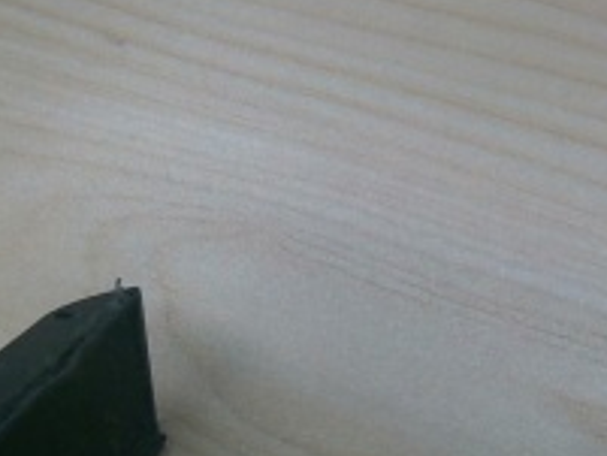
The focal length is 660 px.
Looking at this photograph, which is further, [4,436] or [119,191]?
[119,191]

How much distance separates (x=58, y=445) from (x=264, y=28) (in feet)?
0.334

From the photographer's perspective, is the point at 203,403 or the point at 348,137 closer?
the point at 203,403

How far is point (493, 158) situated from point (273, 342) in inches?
2.09

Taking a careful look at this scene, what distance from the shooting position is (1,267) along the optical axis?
0.391 ft

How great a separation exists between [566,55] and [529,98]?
15 millimetres

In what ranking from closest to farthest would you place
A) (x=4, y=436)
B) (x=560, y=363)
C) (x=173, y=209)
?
(x=4, y=436) → (x=560, y=363) → (x=173, y=209)

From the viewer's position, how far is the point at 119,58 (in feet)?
0.472

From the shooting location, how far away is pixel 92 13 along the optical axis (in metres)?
0.152

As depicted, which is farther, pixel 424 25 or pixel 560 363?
pixel 424 25

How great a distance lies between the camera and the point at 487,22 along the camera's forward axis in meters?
0.139

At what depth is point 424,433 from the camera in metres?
0.095

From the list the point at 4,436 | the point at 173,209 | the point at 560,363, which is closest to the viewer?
the point at 4,436

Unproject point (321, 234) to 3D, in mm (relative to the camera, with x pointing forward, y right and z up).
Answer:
(116, 4, -1)

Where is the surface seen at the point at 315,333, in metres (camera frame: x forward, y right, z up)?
(0.106, 0.002, -0.017)

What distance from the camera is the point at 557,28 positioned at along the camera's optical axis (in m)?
0.137

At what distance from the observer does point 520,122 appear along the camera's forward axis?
12.4 cm

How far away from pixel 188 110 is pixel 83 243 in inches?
1.32

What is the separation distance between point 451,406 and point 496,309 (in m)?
0.018

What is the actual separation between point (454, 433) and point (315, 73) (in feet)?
0.253

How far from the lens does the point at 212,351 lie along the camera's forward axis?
106mm

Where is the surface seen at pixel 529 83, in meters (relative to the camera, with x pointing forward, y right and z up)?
(0.129, 0.046, 0.029)

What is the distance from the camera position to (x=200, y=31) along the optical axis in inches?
5.74
